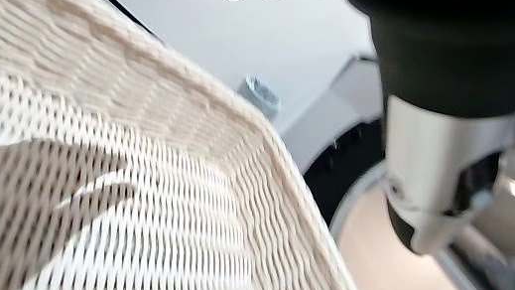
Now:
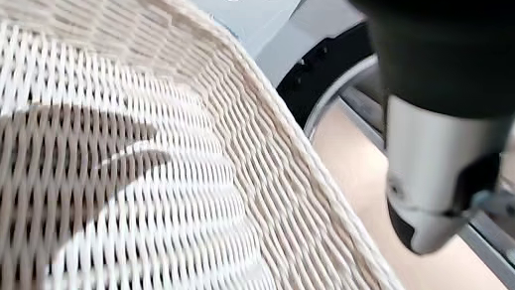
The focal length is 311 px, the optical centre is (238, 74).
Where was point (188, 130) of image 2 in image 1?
[194, 184]
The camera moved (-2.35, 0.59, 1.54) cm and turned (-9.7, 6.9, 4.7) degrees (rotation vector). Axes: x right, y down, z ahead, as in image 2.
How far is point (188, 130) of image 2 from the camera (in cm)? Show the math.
Match in image 1: (194, 184)
Lens distortion: small
Corrected for the turn = (194, 184) rotated by (9.7, -6.9, -4.7) degrees = (165, 134)
Shift in x = 165 - 188 = -23 px
Pixels from centre = 165 - 238 = -73 px
Depth = (focal length · move right - pixels from centre · move ahead) / shift = (311 · (-2.35) - (-73) · 1.54) / (-23) = (-730.85 - (-112.42)) / (-23) = -618.43 / (-23) = 26.9 cm
